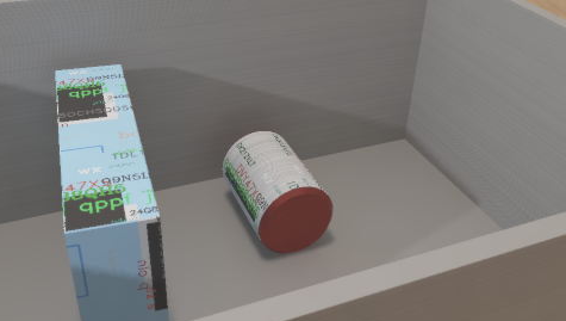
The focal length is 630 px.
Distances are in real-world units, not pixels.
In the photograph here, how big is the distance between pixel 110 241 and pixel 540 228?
0.782 ft

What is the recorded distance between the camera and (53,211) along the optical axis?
62.9cm

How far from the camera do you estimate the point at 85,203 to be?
38.6cm

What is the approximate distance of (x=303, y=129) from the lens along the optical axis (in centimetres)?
70.0

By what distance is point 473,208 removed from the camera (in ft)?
2.169

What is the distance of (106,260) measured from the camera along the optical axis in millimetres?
384

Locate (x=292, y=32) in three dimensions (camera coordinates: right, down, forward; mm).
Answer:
(10, -128, 628)

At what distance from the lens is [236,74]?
0.628m

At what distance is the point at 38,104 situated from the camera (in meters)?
0.564

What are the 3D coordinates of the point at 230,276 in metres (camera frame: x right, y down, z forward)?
(-0.047, 0.103, 0.566)

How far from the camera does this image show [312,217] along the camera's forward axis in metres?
0.575
